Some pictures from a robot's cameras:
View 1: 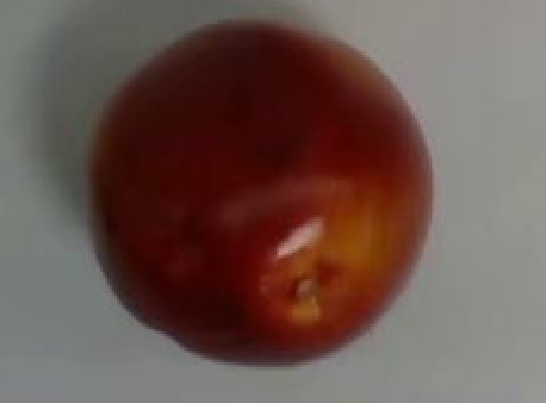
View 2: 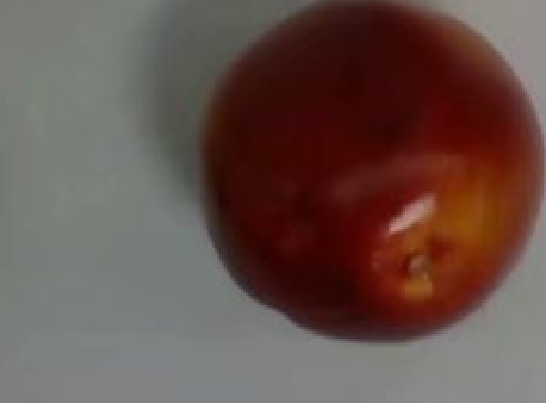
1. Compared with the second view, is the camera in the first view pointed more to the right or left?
Right
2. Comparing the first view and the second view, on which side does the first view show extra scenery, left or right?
Right
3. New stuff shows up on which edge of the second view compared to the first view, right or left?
Left
